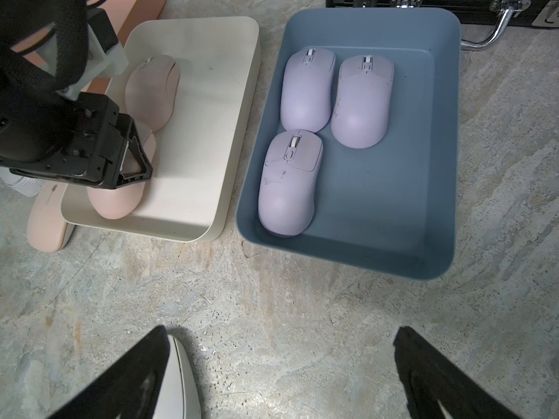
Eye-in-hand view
Operator: The blue rectangular plastic tray near x=438, y=218 sits toward which compass direction, east or west, if this photo was taken with the camera level and looking south?
Robot: West.
Operator: If this photo were flipped top to bottom, which half would the part of the blue rectangular plastic tray near x=438, y=218 appear in, right or left?
Robot: Right.
